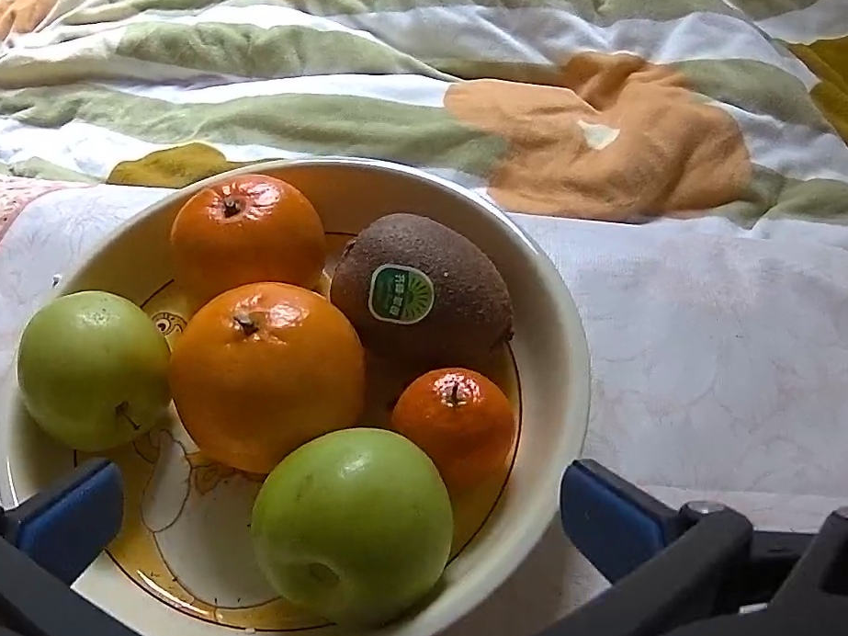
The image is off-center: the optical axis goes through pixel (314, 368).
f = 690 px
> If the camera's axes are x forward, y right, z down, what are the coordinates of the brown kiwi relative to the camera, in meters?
[0.211, 0.027, -0.002]
